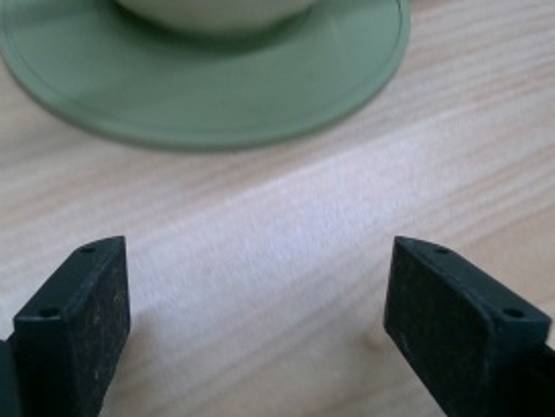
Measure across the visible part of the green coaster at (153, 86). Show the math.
Real size ≈ 13.0 cm
Edge pixels: (13, 74), (393, 74)
Apparent size = 393 − 13 = 380 px
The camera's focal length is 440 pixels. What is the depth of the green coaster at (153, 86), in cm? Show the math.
Distance from the camera = focal length × real size / apparent size = 440 × 13.0 / 380 = 15.1 cm
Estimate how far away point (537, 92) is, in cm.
15.5
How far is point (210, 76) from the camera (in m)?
0.149
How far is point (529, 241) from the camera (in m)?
0.125
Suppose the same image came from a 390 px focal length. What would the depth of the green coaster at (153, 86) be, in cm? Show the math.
Distance from the camera = focal length × real size / apparent size = 390 × 13.0 / 380 = 13.3 cm
